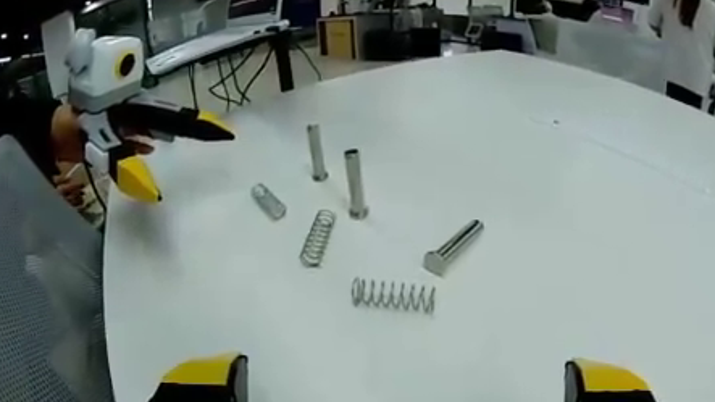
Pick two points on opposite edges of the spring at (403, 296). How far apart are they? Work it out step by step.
True span ≈ 5.3 cm
Endpoints: (353, 290), (434, 301)
Span in the image = sqrt((434 - 353)^2 + (301 - 290)^2) = 82 px
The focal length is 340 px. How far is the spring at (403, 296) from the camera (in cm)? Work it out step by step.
Distance = focal length * true span / span in the image = 340 * 5.3 / 82 = 22.0 cm
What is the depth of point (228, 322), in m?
0.195
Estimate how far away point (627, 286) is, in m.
0.202
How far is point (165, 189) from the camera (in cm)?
34.8
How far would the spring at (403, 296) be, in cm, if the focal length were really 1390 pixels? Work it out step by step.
Distance = focal length * true span / span in the image = 1390 * 5.3 / 82 = 89.8 cm
